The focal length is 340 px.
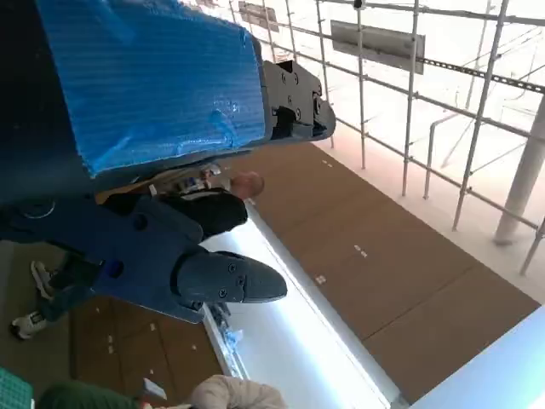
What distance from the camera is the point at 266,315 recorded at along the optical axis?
227.2cm

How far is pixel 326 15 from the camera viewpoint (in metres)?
3.28

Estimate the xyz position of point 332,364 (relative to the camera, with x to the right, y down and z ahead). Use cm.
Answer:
(35.4, 91.2, 192.3)

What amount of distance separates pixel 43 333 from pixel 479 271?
2.53 m

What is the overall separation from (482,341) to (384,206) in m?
1.07

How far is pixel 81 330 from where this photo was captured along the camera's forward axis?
7.300 feet

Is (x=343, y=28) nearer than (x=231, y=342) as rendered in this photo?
No

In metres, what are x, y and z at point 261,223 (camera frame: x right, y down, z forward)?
(-0.083, 0.136, 2.671)

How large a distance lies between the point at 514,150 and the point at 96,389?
2907 millimetres

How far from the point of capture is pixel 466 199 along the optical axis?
106.87 inches

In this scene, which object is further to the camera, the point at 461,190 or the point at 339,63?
the point at 339,63

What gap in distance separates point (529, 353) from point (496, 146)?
2149 mm

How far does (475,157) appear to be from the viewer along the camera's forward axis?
2636 millimetres

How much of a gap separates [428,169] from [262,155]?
153.2 centimetres

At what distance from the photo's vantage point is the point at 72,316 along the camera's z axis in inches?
91.75

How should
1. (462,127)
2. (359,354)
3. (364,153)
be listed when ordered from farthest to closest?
1. (364,153)
2. (462,127)
3. (359,354)

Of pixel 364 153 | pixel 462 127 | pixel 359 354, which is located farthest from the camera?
pixel 364 153

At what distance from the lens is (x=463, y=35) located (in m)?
2.20

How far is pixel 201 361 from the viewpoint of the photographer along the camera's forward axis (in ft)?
6.16

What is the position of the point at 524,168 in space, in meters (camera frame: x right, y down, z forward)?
(1.602, -0.242, 2.088)

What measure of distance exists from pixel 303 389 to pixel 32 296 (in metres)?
1.71

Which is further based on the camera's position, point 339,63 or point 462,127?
point 339,63

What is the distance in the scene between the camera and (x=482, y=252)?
2388 millimetres
